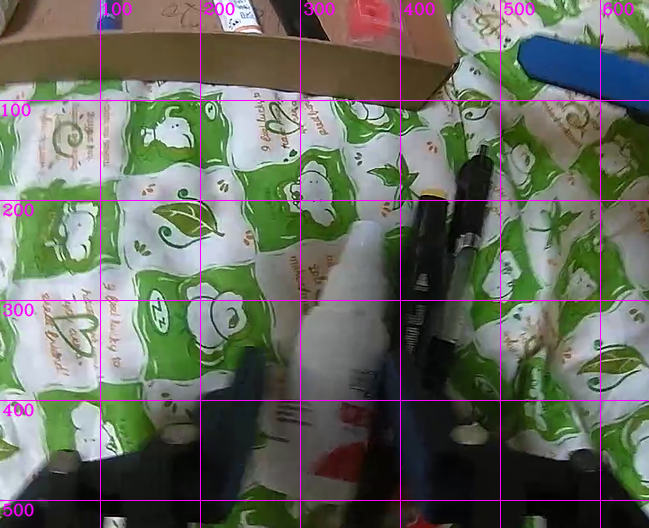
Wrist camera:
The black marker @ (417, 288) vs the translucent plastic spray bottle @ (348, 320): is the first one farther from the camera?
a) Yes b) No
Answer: a)
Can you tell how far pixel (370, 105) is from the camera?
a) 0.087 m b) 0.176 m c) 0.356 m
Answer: b)
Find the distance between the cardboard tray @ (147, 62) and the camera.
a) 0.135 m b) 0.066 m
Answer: a)
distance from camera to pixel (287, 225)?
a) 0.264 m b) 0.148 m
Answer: b)
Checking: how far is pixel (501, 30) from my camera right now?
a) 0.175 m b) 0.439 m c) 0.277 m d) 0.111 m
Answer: a)
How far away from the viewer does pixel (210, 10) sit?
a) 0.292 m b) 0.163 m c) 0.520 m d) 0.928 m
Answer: b)
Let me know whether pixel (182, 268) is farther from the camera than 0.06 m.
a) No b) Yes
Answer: b)
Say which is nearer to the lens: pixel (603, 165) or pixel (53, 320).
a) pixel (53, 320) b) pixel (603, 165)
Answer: a)
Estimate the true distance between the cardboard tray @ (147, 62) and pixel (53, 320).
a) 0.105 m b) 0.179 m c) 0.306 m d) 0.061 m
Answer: a)
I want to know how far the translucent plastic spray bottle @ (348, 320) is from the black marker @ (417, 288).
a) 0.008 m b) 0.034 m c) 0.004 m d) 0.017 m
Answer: b)
